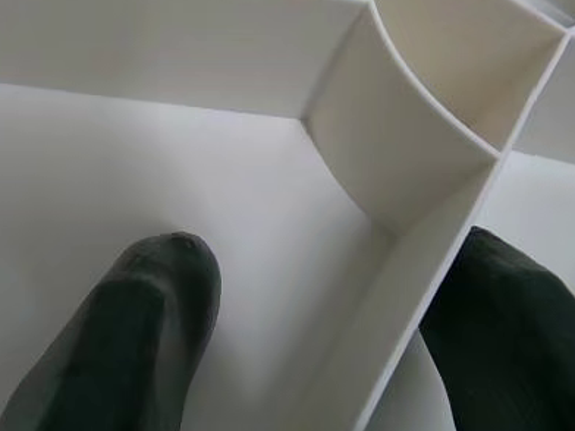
The photo places the point at [298, 293] at a depth of 111 millimeters.
The point at [430, 134] lies at a distance from the point at [385, 156] of about 13 millimeters.
Of the point at [332, 367] and the point at [364, 393], the camera is farther from the point at [332, 367].
The distance between the lens and the point at [280, 318] is 108 millimeters.
